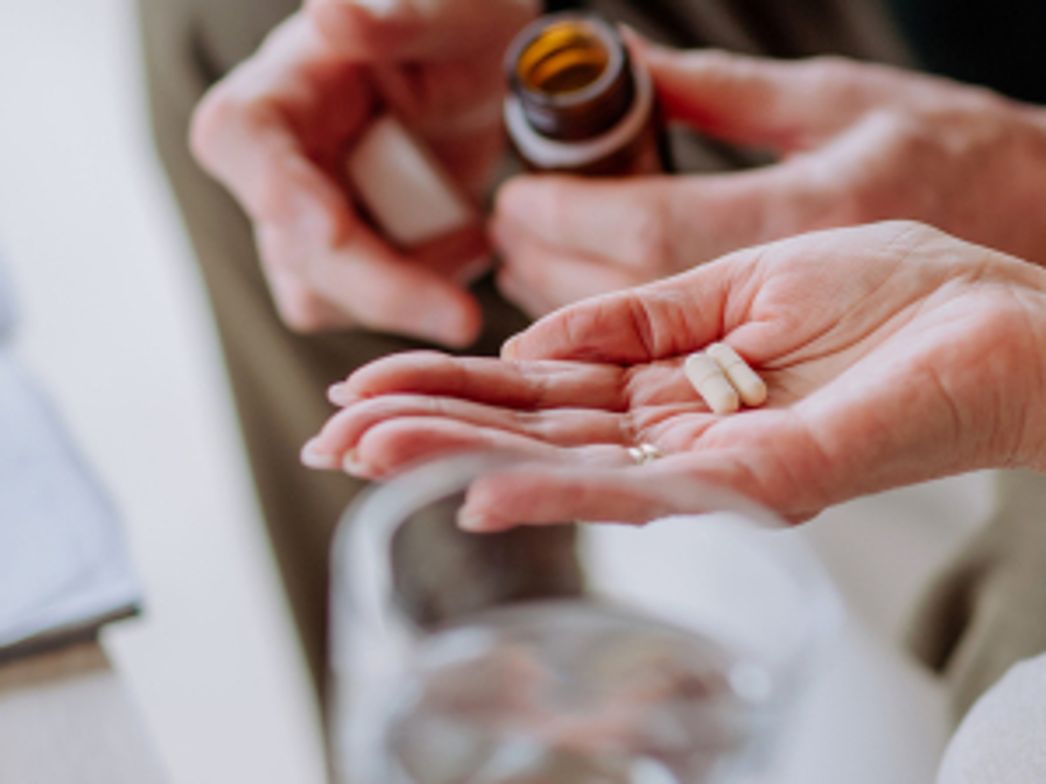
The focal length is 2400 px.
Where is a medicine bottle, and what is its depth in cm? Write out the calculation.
Location: (582, 103)
Edges: (526, 29), (641, 173)
Size in pixels = √((641 - 526)² + (173 - 29)²) = 184 px
True size ≈ 5.8 cm
Distance from the camera = focal length · true size / size in pixels = 2400 · 5.8 / 184 = 75.7 cm
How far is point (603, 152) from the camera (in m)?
0.74
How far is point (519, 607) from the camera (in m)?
0.49
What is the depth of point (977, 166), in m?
0.78
